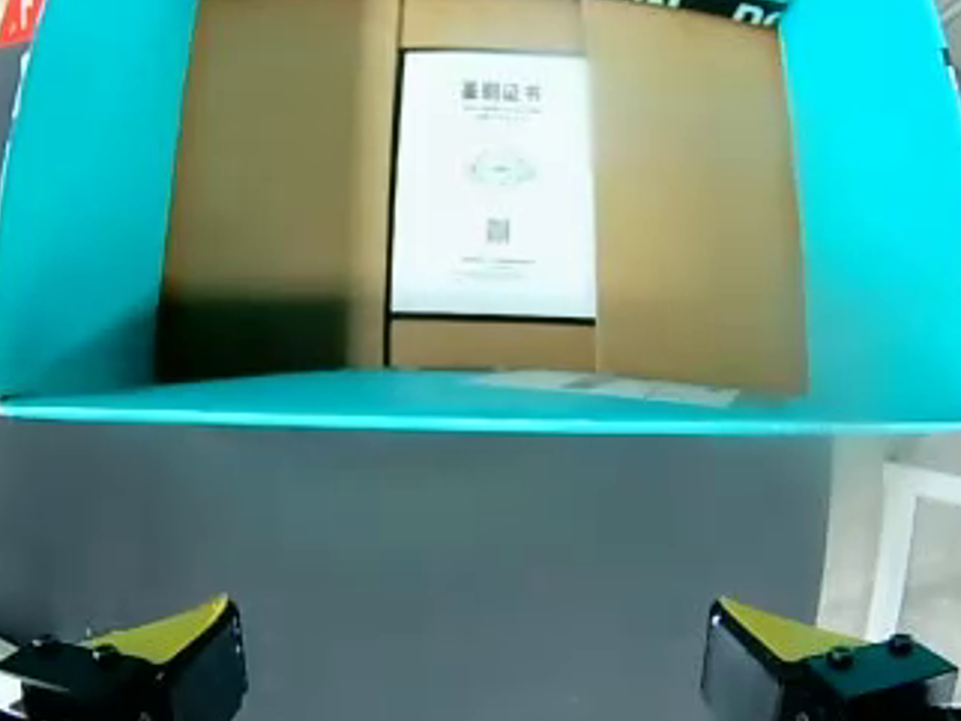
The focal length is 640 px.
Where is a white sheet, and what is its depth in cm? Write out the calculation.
Location: (489, 180)
Endpoints: (393, 186), (591, 186)
Size in the image = 591 - 393 = 198 px
Actual size ≈ 11.3 cm
Depth = focal length * actual size / size in the image = 640 * 11.3 / 198 = 36.5 cm
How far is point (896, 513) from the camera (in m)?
0.451
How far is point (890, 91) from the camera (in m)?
0.246
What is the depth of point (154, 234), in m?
0.324
